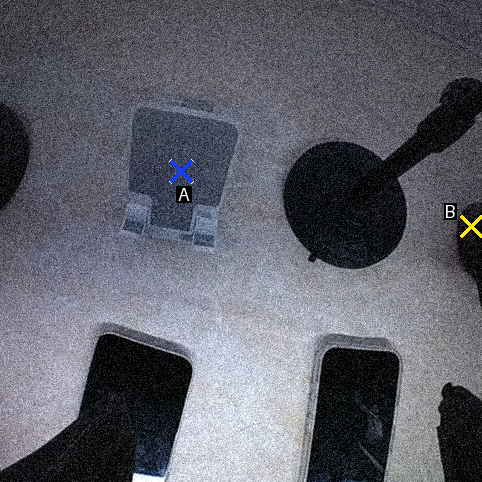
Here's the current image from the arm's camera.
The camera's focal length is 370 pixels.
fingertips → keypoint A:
0.158 meters
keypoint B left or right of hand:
right
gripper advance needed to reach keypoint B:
0.225 meters
